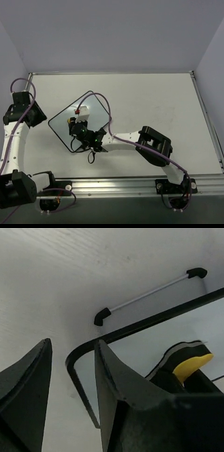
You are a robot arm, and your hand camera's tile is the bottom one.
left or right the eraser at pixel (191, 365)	Right.
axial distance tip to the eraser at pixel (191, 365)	0.03 m.
